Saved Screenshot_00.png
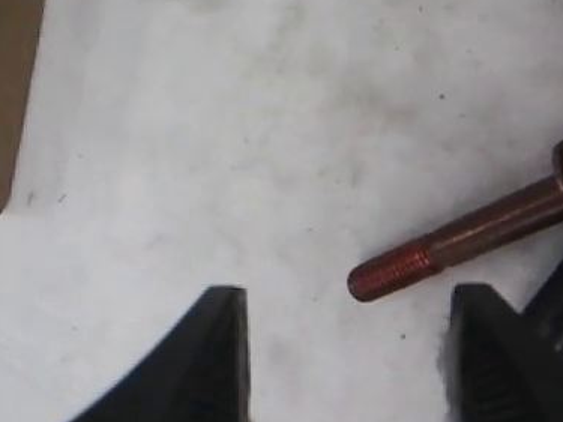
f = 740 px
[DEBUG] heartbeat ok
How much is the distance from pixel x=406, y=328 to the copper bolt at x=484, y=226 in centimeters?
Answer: 3.9
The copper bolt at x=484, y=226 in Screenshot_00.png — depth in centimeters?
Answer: 16.3
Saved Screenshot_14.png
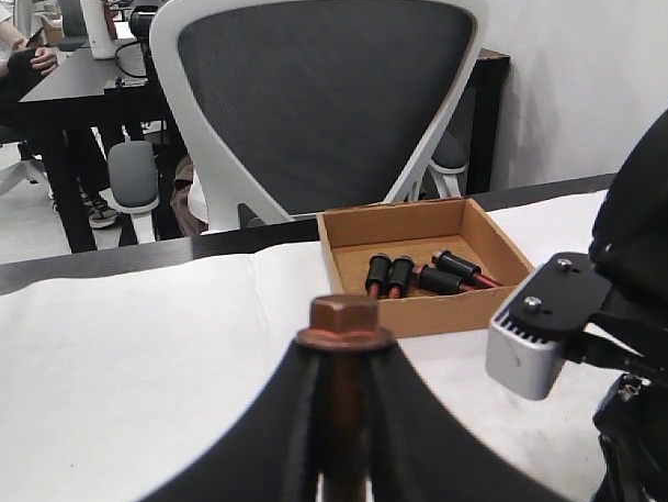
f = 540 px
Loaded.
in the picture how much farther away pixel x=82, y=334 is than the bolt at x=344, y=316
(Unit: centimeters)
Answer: 32.2
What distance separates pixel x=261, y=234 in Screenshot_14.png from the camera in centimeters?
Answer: 57.1
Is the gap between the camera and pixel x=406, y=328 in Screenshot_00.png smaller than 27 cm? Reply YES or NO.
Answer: YES
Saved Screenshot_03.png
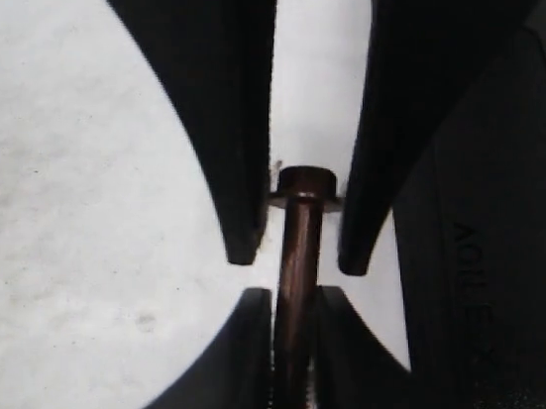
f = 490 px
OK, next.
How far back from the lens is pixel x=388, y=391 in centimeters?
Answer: 7.4
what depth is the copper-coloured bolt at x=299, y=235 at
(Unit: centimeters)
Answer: 11.6
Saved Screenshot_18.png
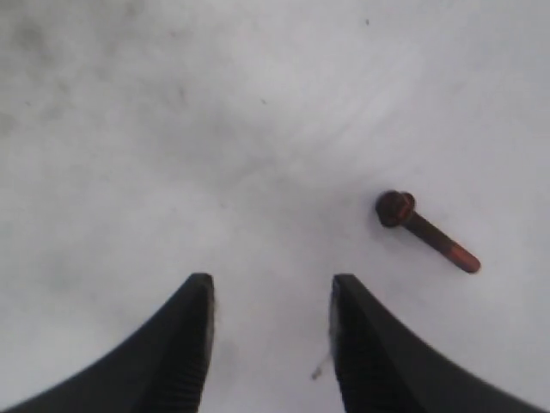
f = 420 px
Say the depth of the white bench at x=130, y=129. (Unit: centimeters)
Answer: 18.5
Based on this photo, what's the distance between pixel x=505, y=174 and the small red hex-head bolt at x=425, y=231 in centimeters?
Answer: 6.2
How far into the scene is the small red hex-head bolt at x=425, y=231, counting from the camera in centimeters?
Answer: 22.3
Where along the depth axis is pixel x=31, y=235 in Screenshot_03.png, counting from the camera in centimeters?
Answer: 27.9
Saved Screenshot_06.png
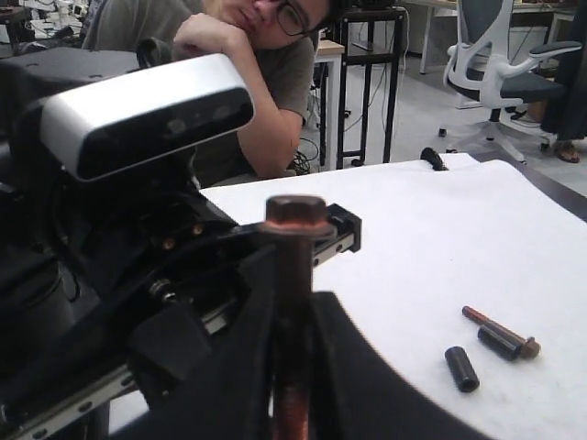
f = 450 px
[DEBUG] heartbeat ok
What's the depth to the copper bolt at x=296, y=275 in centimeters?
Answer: 10.1
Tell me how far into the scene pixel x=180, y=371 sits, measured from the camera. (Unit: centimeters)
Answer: 14.2
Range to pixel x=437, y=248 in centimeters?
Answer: 55.1
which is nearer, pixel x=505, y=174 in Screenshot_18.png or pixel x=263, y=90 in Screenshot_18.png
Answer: pixel x=263, y=90 in Screenshot_18.png
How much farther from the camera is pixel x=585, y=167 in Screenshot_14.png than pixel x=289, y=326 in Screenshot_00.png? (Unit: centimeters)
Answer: 103.5
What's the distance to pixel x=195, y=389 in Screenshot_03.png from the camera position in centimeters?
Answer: 7.5
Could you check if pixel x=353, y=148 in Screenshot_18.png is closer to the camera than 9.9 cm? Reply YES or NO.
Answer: NO
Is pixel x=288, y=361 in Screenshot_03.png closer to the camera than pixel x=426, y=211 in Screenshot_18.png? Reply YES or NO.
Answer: YES
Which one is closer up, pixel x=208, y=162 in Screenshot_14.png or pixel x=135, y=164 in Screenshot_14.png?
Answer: pixel x=208, y=162 in Screenshot_14.png
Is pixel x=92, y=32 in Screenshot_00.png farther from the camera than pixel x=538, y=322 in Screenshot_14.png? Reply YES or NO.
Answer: YES
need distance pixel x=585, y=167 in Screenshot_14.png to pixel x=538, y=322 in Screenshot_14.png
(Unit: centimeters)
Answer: 118.4
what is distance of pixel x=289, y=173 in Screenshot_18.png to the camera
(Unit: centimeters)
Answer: 20.7
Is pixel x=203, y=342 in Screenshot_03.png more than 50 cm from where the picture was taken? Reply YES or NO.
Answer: NO
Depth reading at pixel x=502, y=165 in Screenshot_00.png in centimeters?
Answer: 16.9
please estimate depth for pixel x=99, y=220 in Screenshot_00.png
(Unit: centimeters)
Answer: 25.2
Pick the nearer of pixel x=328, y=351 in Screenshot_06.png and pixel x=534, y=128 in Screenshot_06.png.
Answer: pixel x=328, y=351 in Screenshot_06.png
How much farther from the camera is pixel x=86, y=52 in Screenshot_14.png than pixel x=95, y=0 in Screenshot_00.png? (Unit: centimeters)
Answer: 143.7
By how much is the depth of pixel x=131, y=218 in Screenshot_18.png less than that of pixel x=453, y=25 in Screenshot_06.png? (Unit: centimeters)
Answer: 432.8
